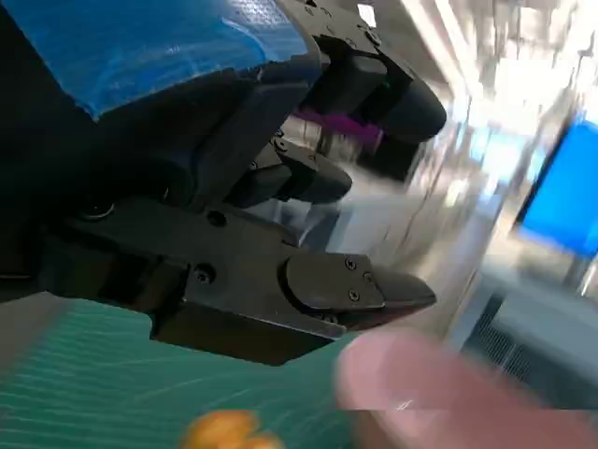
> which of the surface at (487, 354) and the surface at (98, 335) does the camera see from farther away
The surface at (487, 354)
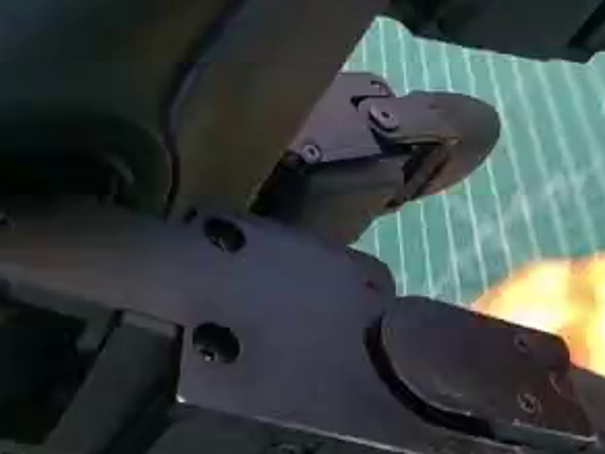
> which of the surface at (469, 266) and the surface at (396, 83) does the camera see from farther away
The surface at (396, 83)
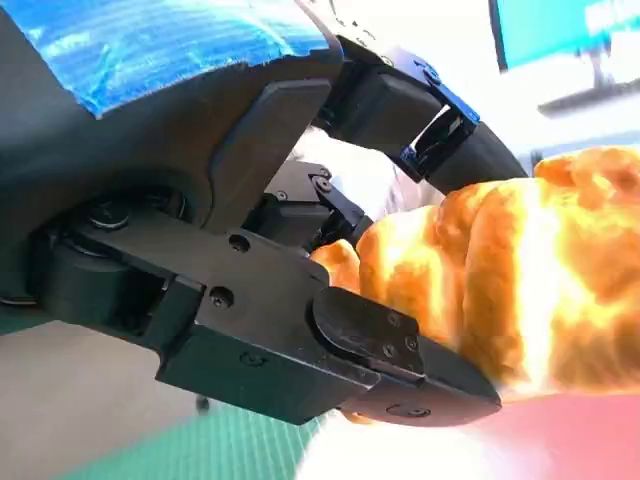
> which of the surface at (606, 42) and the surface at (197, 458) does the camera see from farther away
The surface at (606, 42)
